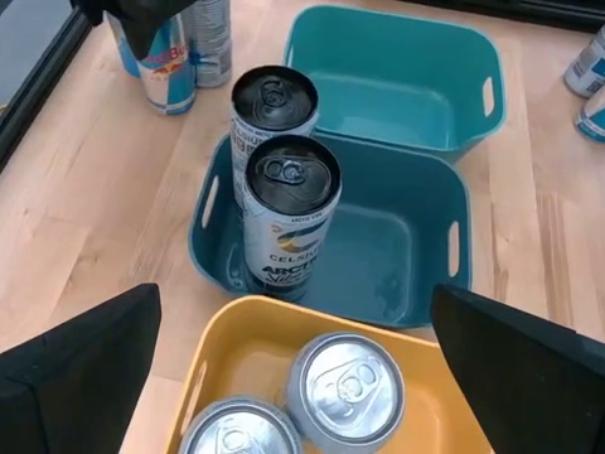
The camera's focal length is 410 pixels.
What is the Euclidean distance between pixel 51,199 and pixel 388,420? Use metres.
0.353 metres.
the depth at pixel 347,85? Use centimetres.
48.2 centimetres.
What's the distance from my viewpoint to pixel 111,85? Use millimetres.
449 millimetres.
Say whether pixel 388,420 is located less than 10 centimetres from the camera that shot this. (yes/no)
No.
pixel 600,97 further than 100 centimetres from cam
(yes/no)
No.
